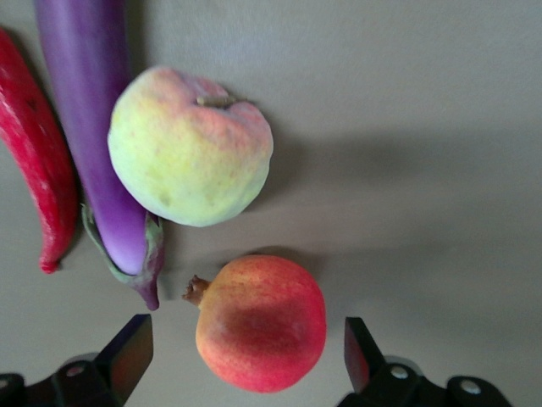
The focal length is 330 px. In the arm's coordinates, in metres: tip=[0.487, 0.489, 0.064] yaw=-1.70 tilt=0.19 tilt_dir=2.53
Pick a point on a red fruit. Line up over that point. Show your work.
Red fruit: at (261, 322)
Going straight down, the gripper lands at: (251, 324)
Offset right in the image: about 0.005 m
Offset up in the image: about 0.002 m
Image right, in the arm's axes = (cos(yaw), sin(yaw)) = (cos(-1.70), sin(-1.70)) = (-0.129, -0.992)
Image up, in the arm's axes = (-sin(yaw), cos(yaw)) = (0.992, -0.129)
Move = offset right * image right + offset up * image up = 0.005 * (-0.129, -0.992) + 0.002 * (0.992, -0.129) = (0.001, -0.005) m
Target = tip + move = (0.487, 0.489) + (0.001, -0.005) = (0.488, 0.484) m
Distance to move = sqrt(0.001^2 + (-0.005)^2) = 0.005 m
Already lined up (within 0.02 m)? 0.005 < 0.02, so yes
